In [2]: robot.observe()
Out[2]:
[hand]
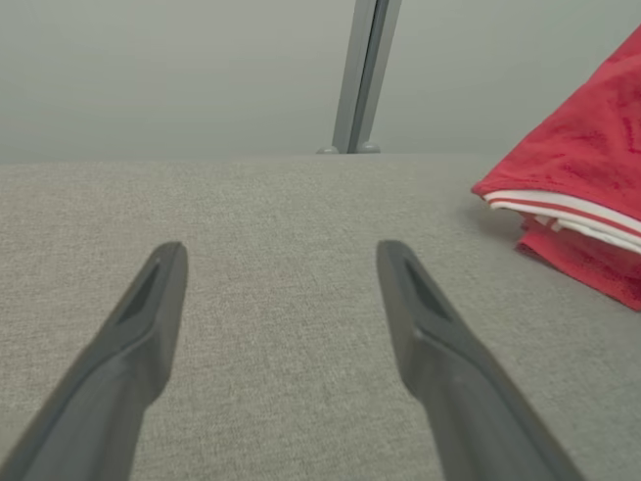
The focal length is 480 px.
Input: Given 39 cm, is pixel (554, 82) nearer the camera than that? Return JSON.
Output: {"value": false}
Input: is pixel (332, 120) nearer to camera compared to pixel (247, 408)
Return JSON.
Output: {"value": false}
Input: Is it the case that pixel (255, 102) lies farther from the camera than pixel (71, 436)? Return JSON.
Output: {"value": true}
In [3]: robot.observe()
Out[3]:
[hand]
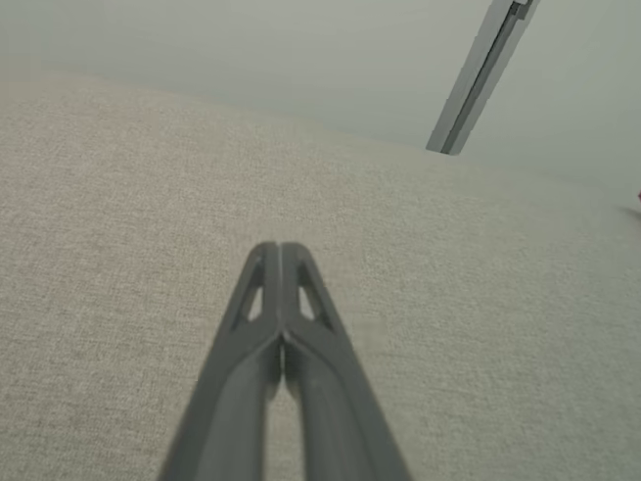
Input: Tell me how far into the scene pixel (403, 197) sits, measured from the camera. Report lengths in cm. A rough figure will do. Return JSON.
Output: {"value_cm": 37}
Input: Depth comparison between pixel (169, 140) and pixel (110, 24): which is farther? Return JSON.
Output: {"value": "pixel (110, 24)"}
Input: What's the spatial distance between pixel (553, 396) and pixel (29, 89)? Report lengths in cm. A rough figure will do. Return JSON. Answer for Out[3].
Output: {"value_cm": 42}
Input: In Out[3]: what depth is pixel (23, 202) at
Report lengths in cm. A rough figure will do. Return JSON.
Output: {"value_cm": 25}
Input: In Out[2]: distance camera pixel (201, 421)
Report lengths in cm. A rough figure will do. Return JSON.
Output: {"value_cm": 18}
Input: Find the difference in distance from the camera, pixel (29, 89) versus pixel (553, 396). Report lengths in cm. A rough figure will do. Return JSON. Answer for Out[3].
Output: {"value_cm": 11}
